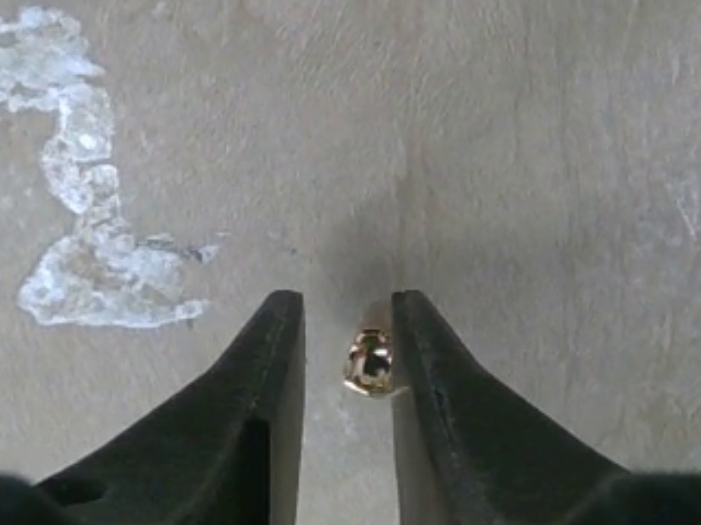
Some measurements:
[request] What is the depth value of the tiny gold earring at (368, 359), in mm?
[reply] 166
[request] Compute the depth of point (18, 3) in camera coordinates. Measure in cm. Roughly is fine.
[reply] 15
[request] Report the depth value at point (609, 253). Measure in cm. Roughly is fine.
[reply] 16
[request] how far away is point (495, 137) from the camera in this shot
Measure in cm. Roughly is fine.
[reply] 15
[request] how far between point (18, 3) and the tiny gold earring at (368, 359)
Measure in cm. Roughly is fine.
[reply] 8
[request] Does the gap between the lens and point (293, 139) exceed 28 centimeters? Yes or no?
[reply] No
